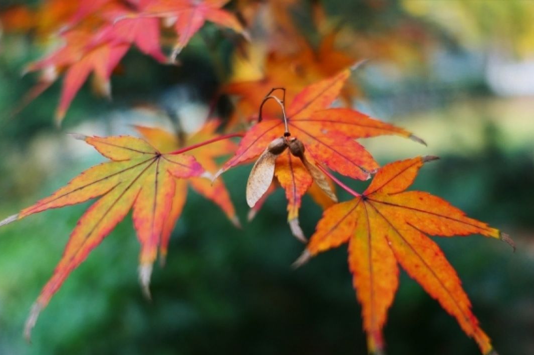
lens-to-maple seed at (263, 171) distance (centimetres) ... 14.8
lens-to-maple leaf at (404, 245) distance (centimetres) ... 15.2
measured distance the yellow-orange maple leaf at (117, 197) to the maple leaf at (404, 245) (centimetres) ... 6.4
